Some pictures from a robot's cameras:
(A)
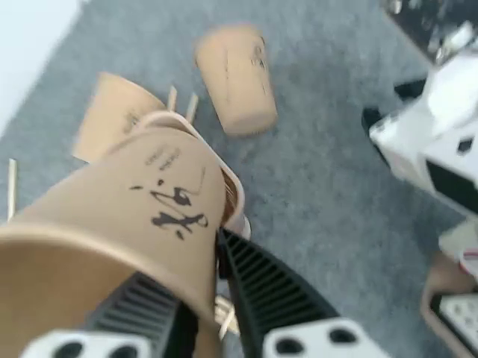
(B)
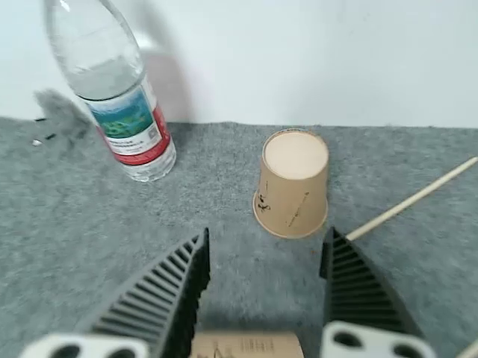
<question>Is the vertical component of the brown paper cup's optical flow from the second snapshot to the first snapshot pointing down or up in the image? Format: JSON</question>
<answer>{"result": "up"}</answer>
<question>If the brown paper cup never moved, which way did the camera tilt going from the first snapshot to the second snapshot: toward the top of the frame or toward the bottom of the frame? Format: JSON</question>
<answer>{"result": "toward the top of the frame"}</answer>
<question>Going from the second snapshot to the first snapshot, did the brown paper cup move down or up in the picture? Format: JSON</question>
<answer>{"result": "up"}</answer>
